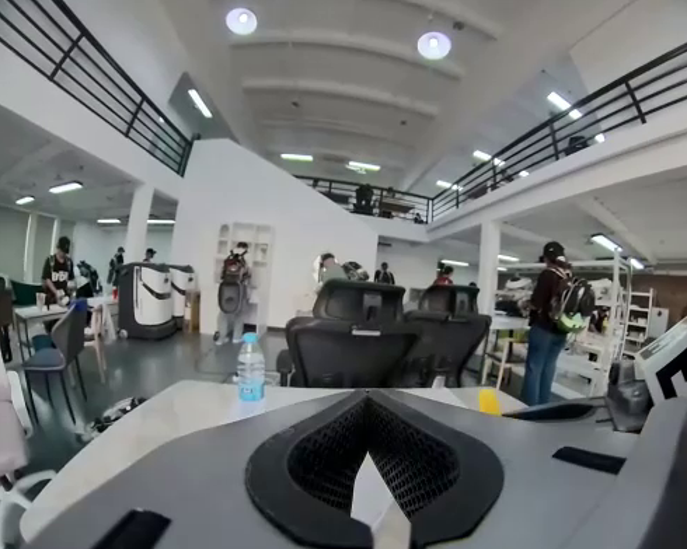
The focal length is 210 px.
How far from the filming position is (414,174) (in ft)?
19.71

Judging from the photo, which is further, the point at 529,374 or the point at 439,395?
the point at 529,374

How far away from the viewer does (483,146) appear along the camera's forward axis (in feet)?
14.63

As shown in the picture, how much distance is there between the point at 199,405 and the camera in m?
0.46

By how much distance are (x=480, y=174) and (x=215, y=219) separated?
4.93m

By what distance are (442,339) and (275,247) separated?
119.43 inches

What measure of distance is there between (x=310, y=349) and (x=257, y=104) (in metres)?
6.35

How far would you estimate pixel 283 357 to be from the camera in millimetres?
1141

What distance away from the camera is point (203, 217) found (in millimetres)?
3315

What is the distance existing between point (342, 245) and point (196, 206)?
8.746ft

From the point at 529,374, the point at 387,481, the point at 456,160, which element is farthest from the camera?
the point at 456,160

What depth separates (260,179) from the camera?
3450 millimetres

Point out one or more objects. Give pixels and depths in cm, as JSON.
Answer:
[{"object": "bottle", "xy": [250, 369], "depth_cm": 44.3}]

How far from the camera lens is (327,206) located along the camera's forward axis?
11.857ft

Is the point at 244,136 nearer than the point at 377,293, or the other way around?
the point at 377,293

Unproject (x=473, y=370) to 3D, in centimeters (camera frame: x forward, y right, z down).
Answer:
(223.5, 162.2, 120.5)

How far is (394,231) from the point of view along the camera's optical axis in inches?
191.89

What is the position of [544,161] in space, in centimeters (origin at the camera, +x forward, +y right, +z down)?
(227.2, 304.0, -182.9)
